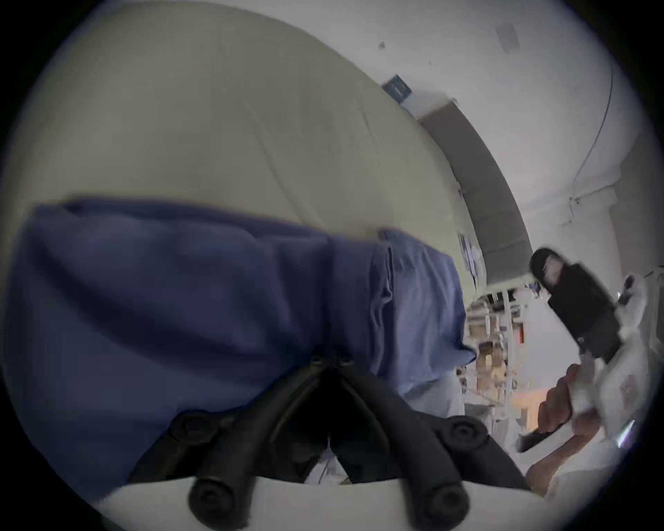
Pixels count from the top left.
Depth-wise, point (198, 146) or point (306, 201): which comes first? Point (198, 146).
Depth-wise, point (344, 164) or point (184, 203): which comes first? Point (184, 203).
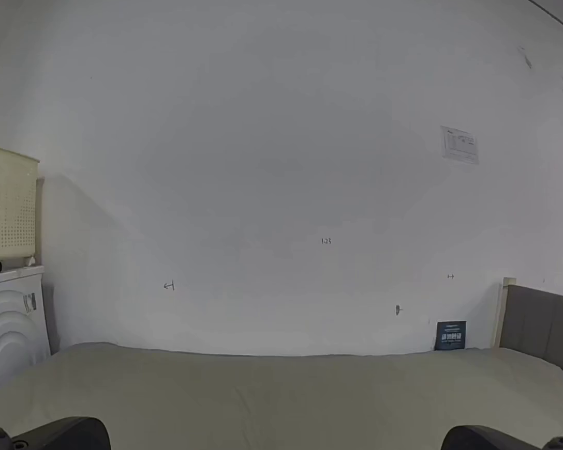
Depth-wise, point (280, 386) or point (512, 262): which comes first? Point (280, 386).
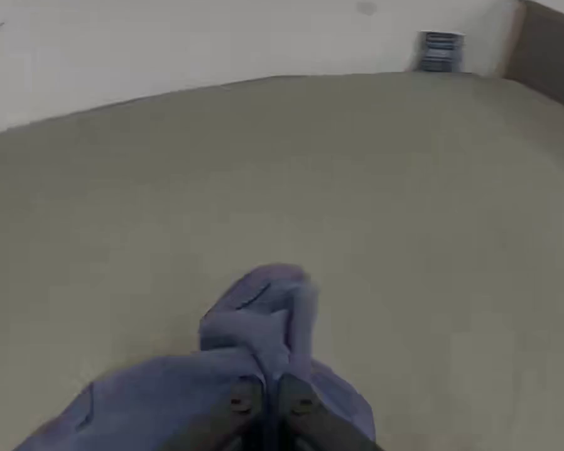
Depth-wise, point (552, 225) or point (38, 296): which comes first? Point (38, 296).
